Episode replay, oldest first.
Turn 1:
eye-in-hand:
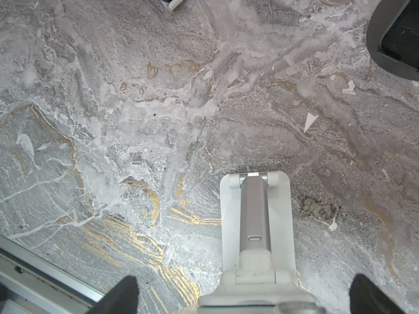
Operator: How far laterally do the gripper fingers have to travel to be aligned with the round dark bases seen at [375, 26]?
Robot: Right by 13.3 cm
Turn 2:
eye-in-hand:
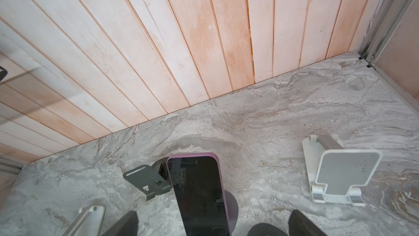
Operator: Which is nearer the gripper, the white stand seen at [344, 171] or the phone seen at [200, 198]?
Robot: The phone
